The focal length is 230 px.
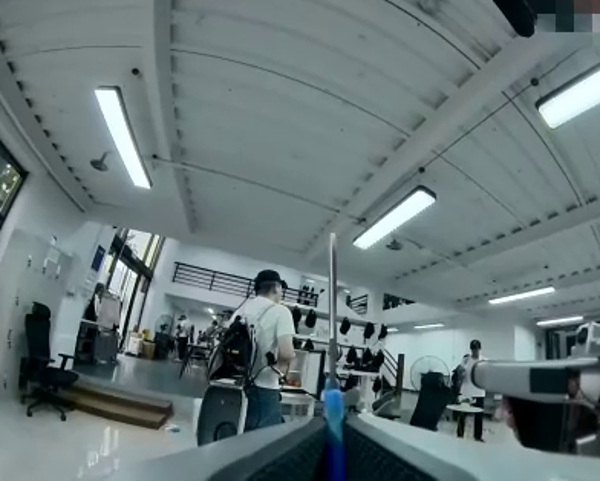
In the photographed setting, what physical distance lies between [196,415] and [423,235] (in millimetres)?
3512

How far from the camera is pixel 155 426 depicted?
71.71 inches

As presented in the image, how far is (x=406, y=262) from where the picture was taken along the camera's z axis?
3423mm

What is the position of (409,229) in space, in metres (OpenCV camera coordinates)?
(1.330, -0.181, 2.686)

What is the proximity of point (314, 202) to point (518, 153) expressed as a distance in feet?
6.514

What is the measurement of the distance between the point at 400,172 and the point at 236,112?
1.353 metres

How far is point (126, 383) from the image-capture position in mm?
2467

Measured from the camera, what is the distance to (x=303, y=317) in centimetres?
293.3

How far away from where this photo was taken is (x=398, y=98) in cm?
142.3

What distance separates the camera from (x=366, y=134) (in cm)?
174.4

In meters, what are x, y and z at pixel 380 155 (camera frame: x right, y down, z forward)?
(0.652, -0.734, 1.885)

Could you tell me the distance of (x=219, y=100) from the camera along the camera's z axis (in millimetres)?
1687

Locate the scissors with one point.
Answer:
(332, 438)

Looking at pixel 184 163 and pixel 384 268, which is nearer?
pixel 184 163

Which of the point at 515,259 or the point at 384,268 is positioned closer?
the point at 515,259

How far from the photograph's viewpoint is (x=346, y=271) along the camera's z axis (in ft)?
12.661

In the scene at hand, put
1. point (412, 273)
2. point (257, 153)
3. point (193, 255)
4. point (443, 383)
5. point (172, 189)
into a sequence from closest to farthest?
point (443, 383) < point (257, 153) < point (172, 189) < point (412, 273) < point (193, 255)

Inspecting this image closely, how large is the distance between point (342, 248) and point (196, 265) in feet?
12.282
